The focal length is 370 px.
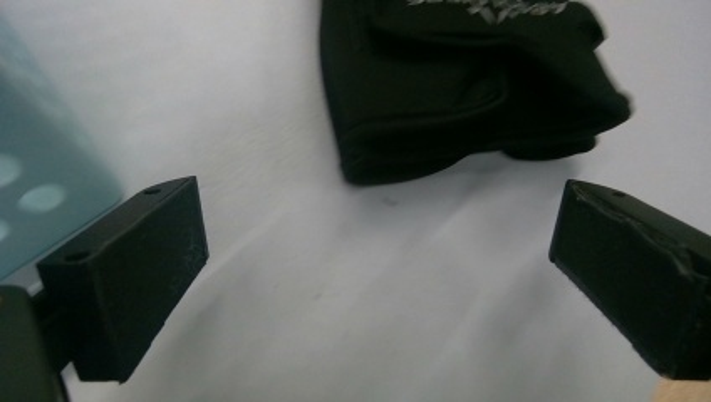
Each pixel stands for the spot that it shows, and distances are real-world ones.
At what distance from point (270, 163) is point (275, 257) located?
35 mm

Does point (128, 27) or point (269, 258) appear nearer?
point (269, 258)

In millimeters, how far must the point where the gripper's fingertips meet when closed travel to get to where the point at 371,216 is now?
13

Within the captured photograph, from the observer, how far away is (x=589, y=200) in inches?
2.40

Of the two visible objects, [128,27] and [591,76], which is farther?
[128,27]

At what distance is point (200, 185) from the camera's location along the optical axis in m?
0.126

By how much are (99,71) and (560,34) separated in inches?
6.69

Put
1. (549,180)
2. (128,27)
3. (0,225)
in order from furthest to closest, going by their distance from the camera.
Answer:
(128,27)
(549,180)
(0,225)

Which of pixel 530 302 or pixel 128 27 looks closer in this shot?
pixel 530 302

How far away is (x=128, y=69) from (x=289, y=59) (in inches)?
2.54

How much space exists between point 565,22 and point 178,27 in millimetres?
151

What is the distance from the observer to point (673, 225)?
0.173 feet

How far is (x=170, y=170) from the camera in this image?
128 mm

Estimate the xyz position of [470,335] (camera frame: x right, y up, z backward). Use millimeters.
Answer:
(34, -40, -109)

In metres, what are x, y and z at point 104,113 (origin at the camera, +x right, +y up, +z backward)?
(-0.095, 0.033, -0.137)

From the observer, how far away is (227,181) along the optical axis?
0.127 metres

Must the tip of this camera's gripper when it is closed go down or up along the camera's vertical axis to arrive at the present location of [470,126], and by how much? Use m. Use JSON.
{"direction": "up", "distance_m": 0.024}

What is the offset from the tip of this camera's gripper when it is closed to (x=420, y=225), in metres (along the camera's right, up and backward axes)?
(0.012, -0.006, -0.012)

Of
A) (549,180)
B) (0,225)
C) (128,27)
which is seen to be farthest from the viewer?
(128,27)

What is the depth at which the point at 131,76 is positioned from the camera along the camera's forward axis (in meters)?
0.145

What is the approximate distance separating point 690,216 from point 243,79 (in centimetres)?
17.5

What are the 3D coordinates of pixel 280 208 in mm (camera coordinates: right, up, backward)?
(-25, -2, -124)

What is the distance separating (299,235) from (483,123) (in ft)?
0.219

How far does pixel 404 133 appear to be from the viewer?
0.330ft

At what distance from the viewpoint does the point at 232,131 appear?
136 millimetres

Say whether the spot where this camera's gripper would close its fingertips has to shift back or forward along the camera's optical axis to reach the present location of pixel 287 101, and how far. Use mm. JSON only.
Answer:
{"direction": "forward", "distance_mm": 31}

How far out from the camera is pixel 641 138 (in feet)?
0.477
